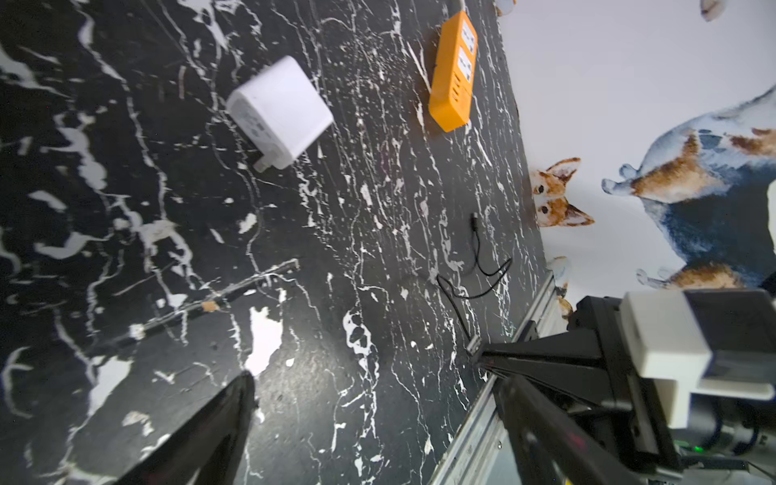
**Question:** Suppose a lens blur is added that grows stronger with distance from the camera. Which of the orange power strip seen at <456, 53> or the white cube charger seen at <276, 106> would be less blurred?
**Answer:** the white cube charger

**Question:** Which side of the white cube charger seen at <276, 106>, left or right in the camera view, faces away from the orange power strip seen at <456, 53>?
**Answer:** left

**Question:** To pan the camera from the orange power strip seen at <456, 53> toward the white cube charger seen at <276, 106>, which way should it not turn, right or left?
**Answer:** right

